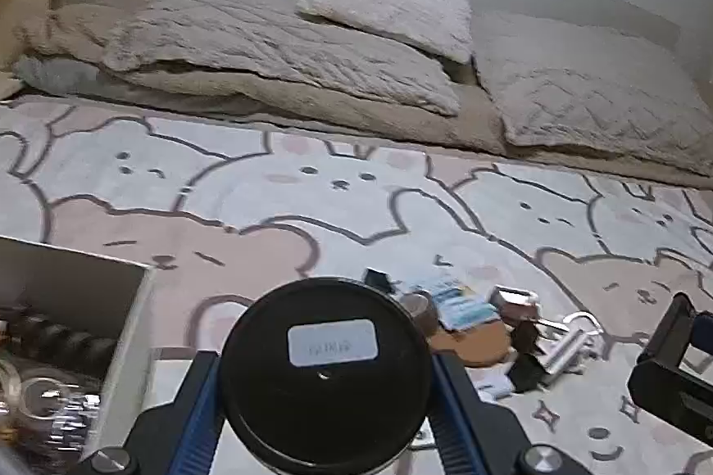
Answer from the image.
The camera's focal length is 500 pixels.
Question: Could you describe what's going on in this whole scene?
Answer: A black gripper is holding or hovering over a round black object with a small pale label, above a cloth printed with cartoon animals. A pile of small mixed items lies on the cloth, and an open box of odds and ends sits at the left. Textured beige and grey cushions are lined up along the back.

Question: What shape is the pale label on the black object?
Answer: A rectangle with rounded corners

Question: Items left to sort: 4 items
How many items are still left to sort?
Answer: 4 items

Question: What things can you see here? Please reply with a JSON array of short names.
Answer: ["round black object with a pale label", "black gripper parts", "open box with small items", "pile of small mixed items", "cloth with cartoon animals", "textured cushions"]

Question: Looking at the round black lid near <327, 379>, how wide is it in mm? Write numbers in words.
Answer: forty-seven millimetres

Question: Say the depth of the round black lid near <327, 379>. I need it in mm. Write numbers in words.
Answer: one hundred eight millimetres

